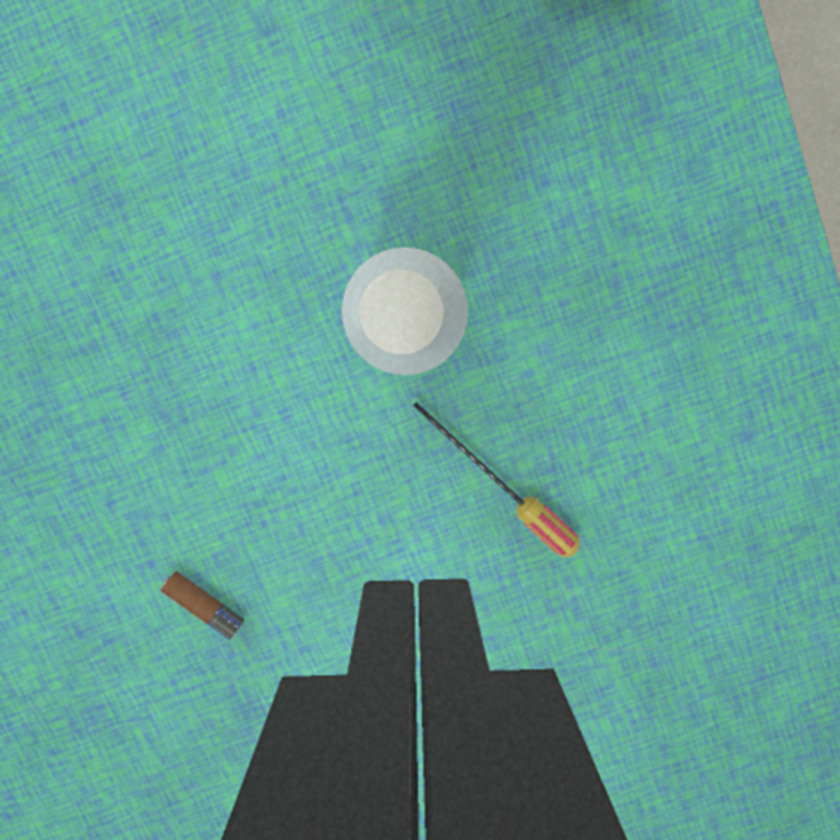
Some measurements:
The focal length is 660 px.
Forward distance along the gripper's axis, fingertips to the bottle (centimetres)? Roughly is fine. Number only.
8

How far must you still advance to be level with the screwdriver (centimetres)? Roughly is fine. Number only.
20

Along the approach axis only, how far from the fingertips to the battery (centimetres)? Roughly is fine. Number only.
21

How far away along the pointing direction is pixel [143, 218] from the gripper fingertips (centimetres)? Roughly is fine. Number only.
22

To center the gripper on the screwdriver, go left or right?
right

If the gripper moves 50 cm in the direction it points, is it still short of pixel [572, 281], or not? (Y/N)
N

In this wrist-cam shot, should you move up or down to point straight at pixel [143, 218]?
up

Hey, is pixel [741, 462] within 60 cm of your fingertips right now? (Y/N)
Y

